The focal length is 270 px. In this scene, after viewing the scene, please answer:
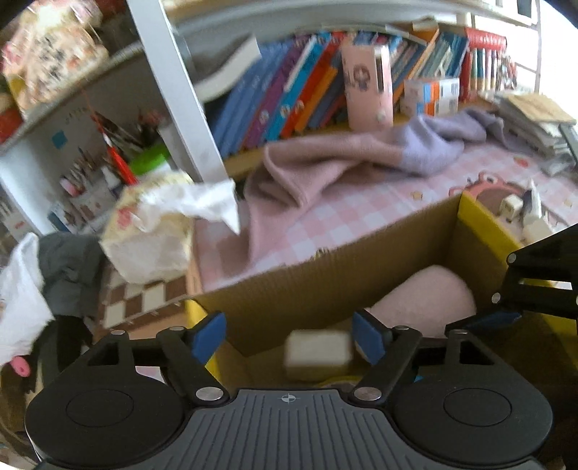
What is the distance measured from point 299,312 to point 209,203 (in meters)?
0.134

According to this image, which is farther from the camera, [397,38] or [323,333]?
[397,38]

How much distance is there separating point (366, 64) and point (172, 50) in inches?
11.24

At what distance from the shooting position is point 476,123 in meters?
0.412

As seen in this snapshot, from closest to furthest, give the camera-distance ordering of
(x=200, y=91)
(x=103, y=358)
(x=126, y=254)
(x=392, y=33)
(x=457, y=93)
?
(x=103, y=358)
(x=126, y=254)
(x=200, y=91)
(x=392, y=33)
(x=457, y=93)

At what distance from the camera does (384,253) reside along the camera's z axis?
200 mm

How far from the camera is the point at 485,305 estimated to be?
0.191 metres

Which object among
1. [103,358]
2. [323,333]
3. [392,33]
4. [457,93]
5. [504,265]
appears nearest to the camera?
[103,358]

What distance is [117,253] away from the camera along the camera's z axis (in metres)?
0.241

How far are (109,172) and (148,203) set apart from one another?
1.141 ft

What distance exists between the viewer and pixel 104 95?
0.435 meters

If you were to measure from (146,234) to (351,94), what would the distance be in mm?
383

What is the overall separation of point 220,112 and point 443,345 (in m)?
0.464

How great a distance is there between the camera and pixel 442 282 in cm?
19.2

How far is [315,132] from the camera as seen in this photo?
47.5 cm

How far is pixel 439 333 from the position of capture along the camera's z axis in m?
0.179

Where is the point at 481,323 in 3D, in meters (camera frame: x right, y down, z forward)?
(0.119, 0.045, 0.133)

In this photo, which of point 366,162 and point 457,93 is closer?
point 366,162

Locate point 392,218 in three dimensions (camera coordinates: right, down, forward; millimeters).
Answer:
(139, -42, 345)

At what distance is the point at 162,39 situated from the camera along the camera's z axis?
9.12 inches

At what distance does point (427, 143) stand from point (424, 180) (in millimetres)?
62

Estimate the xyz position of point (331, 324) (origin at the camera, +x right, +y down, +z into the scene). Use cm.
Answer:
(4.0, 7.1, 25.0)

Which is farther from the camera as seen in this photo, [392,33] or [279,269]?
[392,33]
